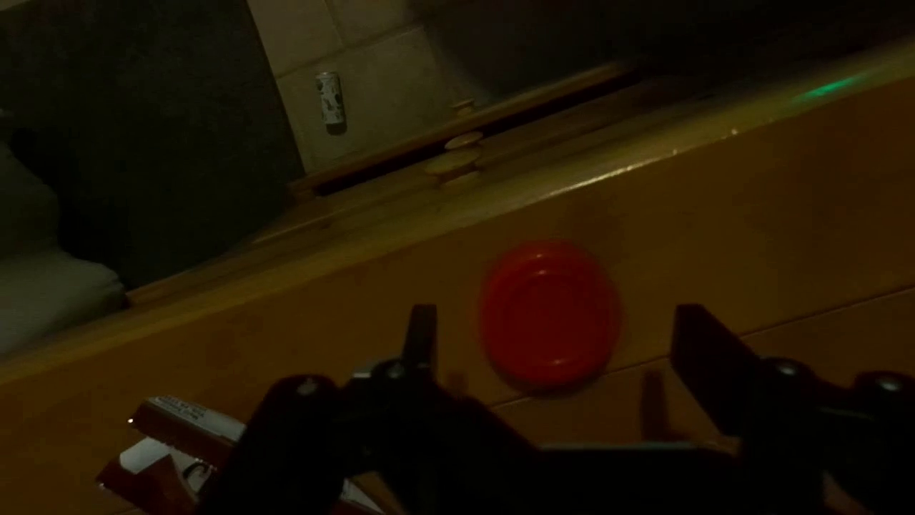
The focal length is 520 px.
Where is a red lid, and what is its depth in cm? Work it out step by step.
Pixel: (550, 308)
Edges: (478, 322), (621, 311)
Size in the image = √((621 − 478)² + (322 − 311)²) = 143 px
Physical size ≈ 5.7 cm
Distance from the camera = focal length × physical size ÷ size in the image = 520 × 5.7 ÷ 143 = 20.7 cm
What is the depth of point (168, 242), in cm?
107.7
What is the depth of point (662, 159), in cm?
19.0
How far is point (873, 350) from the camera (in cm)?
21.3
